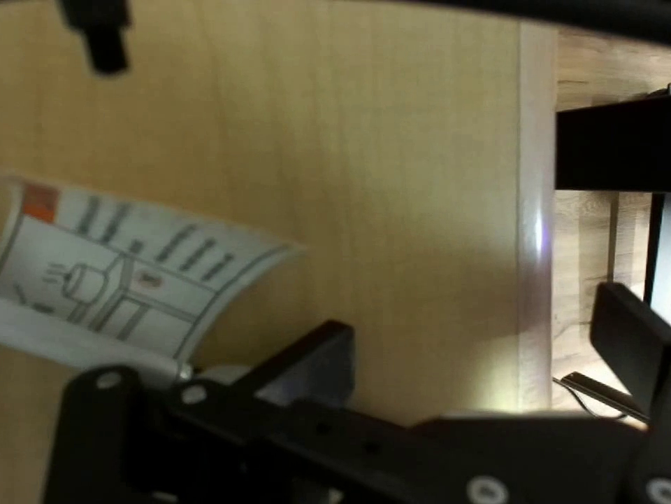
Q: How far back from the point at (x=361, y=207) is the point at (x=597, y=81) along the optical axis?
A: 1.030 metres
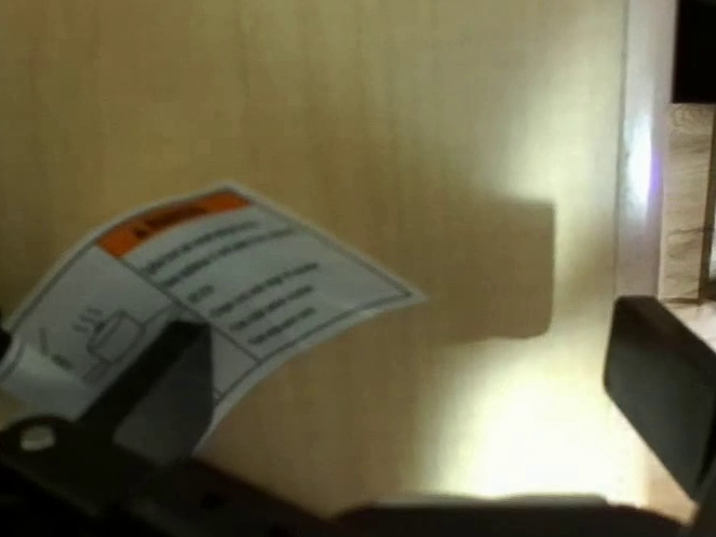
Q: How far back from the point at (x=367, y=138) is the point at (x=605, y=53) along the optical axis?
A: 0.024 metres
